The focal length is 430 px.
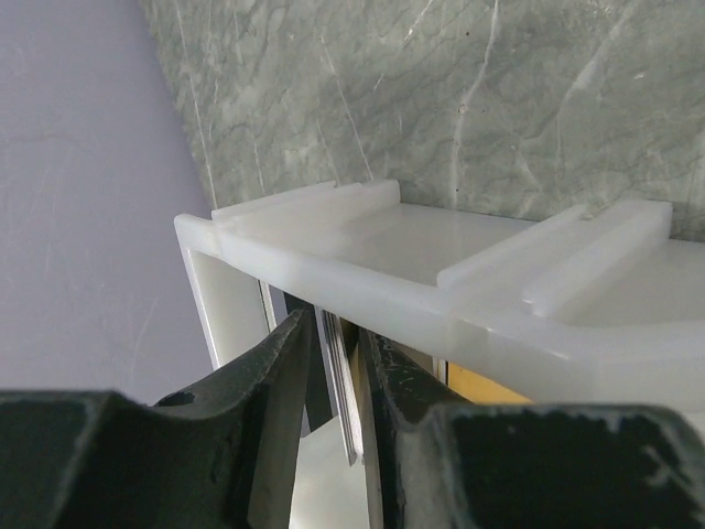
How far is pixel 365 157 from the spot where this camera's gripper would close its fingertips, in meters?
0.074

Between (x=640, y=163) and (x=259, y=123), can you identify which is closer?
(x=640, y=163)

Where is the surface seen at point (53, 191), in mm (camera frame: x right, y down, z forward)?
(-207, -53, 297)

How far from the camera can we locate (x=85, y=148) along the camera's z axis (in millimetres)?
309

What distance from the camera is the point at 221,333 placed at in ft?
0.527

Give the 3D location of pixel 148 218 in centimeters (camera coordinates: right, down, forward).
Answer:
(-15.6, -3.7, 33.0)

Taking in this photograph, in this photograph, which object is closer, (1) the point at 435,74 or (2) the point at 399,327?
(2) the point at 399,327

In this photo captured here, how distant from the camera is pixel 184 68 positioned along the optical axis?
292 millimetres

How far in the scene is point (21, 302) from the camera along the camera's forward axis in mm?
283

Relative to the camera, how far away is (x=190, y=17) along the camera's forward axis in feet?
0.863

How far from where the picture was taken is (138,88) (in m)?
0.332

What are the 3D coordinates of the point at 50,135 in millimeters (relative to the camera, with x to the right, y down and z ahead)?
(-211, -92, 298)

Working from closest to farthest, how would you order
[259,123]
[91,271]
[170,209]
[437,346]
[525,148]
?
[437,346] → [525,148] → [259,123] → [91,271] → [170,209]

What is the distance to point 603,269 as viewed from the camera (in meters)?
0.085

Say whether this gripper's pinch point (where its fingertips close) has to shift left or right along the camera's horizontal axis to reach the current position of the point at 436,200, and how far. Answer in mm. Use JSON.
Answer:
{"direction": "right", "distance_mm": 30}

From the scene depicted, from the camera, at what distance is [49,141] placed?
0.298 meters

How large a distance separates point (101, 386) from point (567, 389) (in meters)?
0.330

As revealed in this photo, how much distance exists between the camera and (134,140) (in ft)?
1.076

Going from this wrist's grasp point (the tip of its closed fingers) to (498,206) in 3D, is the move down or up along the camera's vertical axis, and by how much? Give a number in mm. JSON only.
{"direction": "up", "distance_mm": 39}

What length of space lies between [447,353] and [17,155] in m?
0.336

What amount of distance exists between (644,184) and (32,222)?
342mm

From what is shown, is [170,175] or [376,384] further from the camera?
[170,175]

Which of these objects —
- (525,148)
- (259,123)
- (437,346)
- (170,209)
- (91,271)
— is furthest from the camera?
(170,209)

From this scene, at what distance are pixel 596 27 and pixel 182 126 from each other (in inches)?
11.69

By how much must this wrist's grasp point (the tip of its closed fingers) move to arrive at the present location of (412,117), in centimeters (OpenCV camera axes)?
(2.1, -7.3, 0.8)

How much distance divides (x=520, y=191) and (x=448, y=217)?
0.024 metres

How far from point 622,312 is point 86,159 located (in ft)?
1.134
